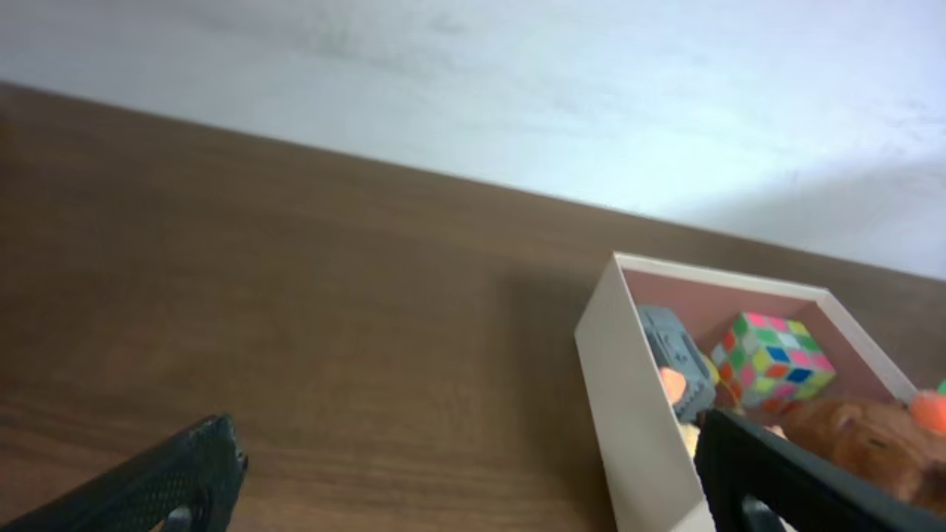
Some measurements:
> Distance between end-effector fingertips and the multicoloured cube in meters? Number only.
0.364
